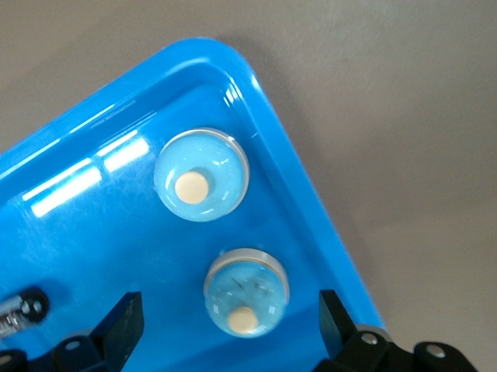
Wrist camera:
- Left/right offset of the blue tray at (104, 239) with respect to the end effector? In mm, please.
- Left by 103 millimeters
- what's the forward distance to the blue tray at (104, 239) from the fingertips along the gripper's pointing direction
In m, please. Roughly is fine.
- 0.07 meters
